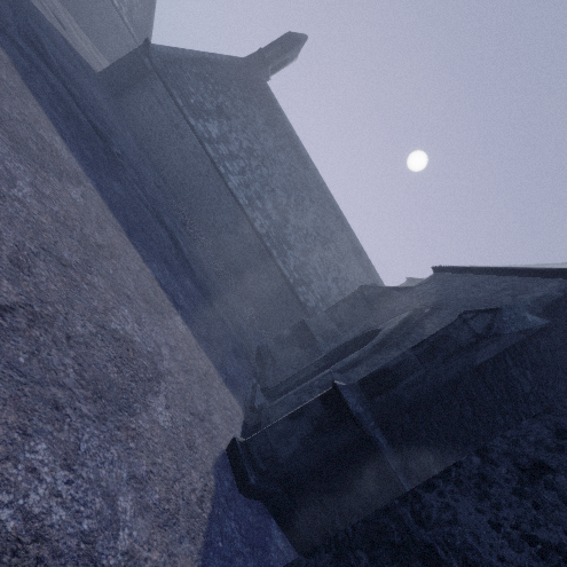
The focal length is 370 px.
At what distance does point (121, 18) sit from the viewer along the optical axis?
94.1ft

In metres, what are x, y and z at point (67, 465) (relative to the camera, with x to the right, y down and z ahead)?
(-1.92, 1.62, 3.17)

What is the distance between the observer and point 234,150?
22445 mm

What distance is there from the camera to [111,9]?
1091 inches

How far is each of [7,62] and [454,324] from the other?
10537 millimetres

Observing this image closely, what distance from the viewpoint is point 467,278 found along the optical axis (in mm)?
10912

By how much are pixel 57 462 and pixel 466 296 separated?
9565mm

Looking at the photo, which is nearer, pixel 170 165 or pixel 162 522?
pixel 162 522

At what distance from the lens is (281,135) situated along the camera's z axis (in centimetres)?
2628

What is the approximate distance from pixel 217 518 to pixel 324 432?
2.08 meters

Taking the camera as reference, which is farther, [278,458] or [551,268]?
[551,268]

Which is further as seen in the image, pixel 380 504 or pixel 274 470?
pixel 380 504

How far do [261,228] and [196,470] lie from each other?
17.4m

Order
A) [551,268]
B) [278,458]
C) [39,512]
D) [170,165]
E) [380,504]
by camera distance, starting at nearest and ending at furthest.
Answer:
1. [39,512]
2. [278,458]
3. [380,504]
4. [551,268]
5. [170,165]

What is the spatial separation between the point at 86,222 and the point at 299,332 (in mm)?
8729

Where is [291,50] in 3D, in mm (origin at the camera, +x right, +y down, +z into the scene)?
(579, -16066, 26736)

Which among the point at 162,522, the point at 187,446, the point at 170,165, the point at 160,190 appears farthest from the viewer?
the point at 170,165

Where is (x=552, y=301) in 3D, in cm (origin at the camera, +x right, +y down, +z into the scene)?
(517, 37, 697)

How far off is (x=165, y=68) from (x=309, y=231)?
12.3 metres

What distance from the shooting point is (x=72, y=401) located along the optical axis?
12.2 feet

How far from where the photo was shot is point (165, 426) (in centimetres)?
509

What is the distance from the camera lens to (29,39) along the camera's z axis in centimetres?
1119

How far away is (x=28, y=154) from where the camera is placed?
6.39 m
